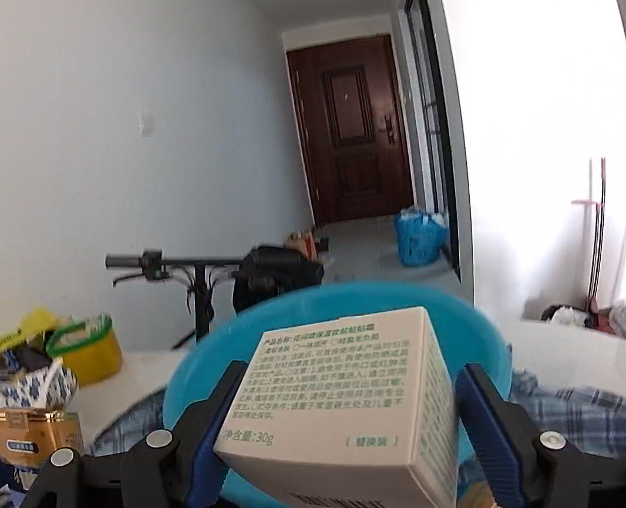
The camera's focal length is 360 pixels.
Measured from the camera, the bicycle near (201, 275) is 86cm away.
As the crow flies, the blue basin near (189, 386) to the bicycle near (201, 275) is 53cm.
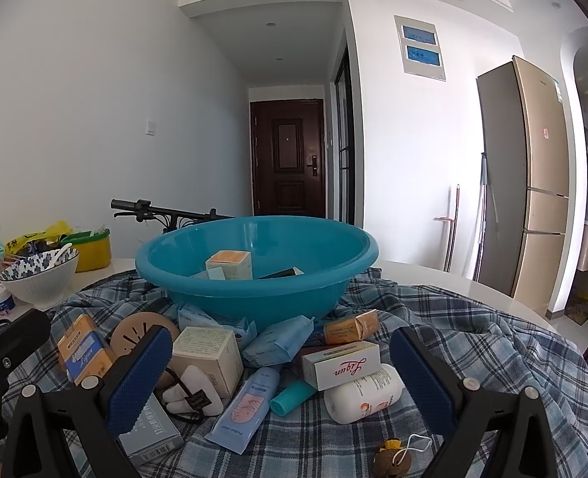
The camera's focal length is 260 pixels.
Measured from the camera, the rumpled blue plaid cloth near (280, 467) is 13cm away.
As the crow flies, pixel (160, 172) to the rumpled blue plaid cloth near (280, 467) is 167cm.
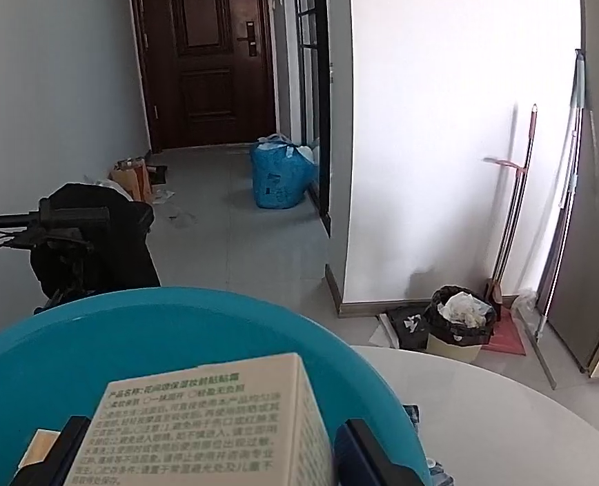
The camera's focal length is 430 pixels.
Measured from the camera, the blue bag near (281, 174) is 259cm away.
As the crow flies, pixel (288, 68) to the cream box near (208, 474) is 322cm.
